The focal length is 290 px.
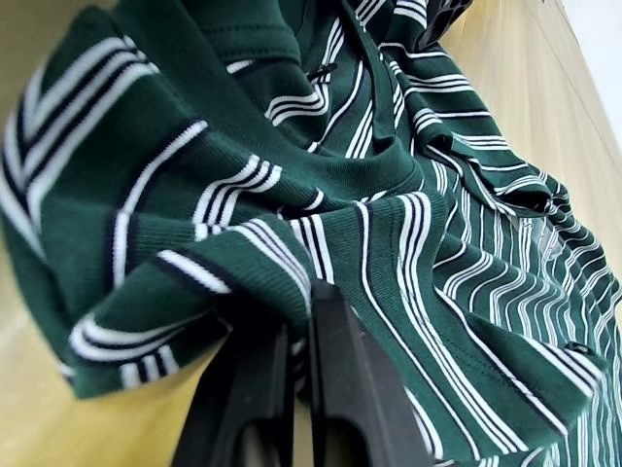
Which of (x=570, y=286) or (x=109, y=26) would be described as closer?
(x=109, y=26)

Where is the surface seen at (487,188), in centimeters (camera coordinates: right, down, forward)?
(13.0, -4.6, 21.7)

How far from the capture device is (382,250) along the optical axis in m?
0.125

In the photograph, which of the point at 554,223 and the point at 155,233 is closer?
the point at 155,233

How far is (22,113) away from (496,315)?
22.5 cm

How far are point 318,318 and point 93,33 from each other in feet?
0.345

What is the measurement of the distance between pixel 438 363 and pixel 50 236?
14.6 cm

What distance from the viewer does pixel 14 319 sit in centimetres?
8.5

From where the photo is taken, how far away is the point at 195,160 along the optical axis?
8.9 centimetres

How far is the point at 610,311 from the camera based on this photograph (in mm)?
269

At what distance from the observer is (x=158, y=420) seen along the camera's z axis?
0.309 ft

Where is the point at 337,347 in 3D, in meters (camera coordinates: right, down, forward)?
(0.006, 0.021, 0.064)

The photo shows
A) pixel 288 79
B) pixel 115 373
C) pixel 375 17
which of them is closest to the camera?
pixel 115 373

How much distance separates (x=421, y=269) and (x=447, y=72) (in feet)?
0.546

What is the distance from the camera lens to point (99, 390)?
0.084 metres

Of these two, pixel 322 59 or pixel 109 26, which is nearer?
pixel 109 26

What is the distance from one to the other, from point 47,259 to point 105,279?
0.70 inches

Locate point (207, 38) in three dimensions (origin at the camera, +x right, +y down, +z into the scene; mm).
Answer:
(-36, -75, 104)

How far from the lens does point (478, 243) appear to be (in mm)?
194

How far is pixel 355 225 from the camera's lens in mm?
117

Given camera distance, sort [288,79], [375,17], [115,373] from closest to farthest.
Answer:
[115,373] < [288,79] < [375,17]

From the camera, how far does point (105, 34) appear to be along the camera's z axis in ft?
0.286

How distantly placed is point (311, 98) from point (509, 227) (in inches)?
7.02
